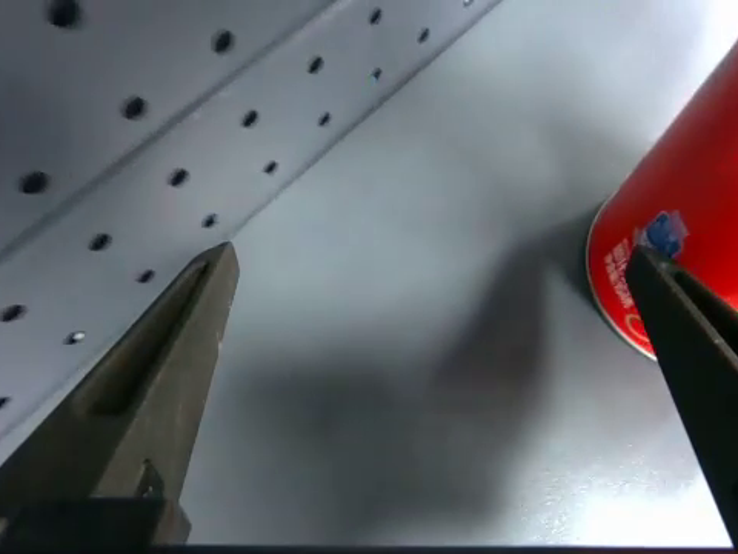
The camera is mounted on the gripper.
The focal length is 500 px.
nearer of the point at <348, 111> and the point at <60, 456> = point at <60, 456>
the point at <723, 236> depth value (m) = 0.10
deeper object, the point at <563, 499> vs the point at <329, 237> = point at <329, 237>
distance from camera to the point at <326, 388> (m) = 0.17
